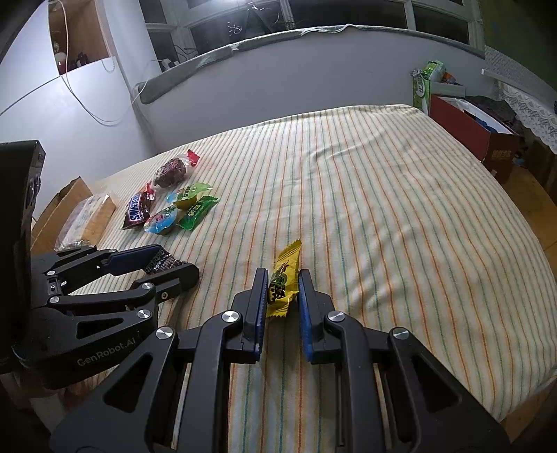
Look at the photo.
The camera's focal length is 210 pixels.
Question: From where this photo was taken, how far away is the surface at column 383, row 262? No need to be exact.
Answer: 0.12 m, roughly.

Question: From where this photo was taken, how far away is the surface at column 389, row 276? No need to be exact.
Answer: 0.11 m, roughly.

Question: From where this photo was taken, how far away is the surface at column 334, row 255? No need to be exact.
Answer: 0.13 m, roughly.

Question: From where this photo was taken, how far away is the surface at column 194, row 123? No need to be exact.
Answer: 0.73 m, roughly.

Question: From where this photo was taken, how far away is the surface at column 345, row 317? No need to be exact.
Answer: 0.08 m, roughly.

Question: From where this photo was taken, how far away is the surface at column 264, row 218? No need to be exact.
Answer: 0.17 m, roughly.

